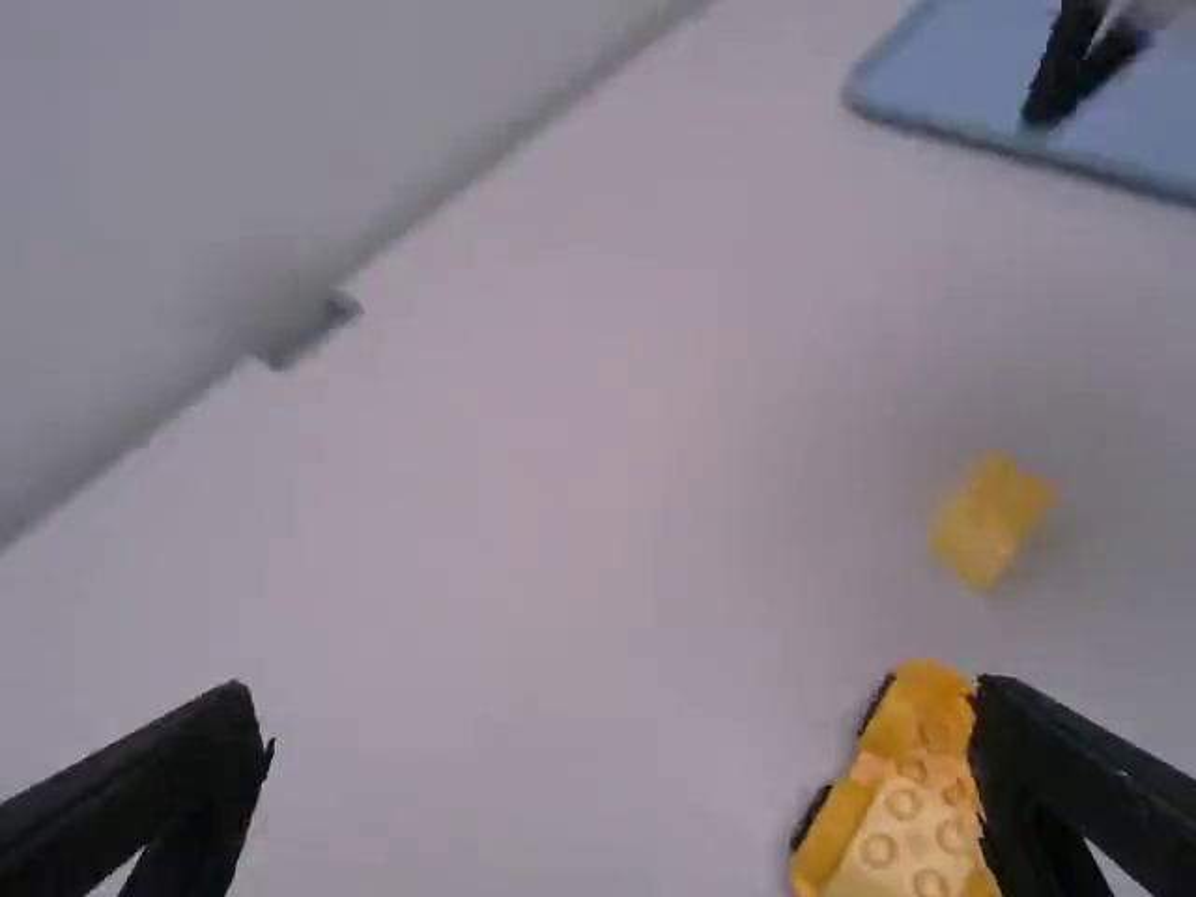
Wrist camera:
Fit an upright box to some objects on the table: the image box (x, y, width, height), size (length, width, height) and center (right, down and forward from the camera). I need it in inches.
- yellow block: [929, 454, 127, 137], [2.3, 1.3, 0.8], [6.6, 1.1, 12.0] in

